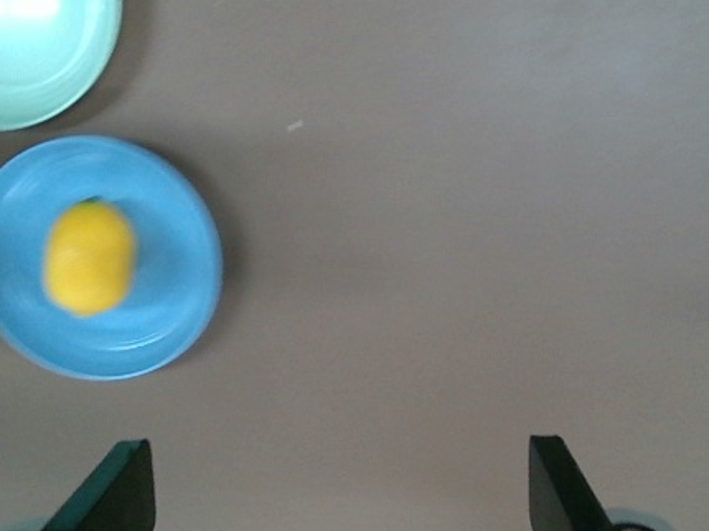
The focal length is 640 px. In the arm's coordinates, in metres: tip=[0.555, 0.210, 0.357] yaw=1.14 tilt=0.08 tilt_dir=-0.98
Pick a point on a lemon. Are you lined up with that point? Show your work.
Lemon: at (91, 246)
Where the gripper would land: (383, 212)
Offset right in the image: about -0.211 m
Offset up in the image: about -0.015 m
Image right, in the arm's axes = (cos(yaw), sin(yaw)) = (cos(1.14), sin(1.14)) = (0.418, 0.909)
Image up, in the arm's axes = (-sin(yaw), cos(yaw)) = (-0.909, 0.418)
Move = offset right * image right + offset up * image up = -0.211 * (0.418, 0.909) + (-0.015) * (-0.909, 0.418) = (-0.075, -0.198) m
Goal = tip + move = (0.555, 0.210) + (-0.075, -0.198) = (0.480, 0.012) m
Distance to move = sqrt((-0.075)^2 + (-0.198)^2) = 0.212 m
Lined up (within 0.02 m)? 0.212 >= 0.02, so no
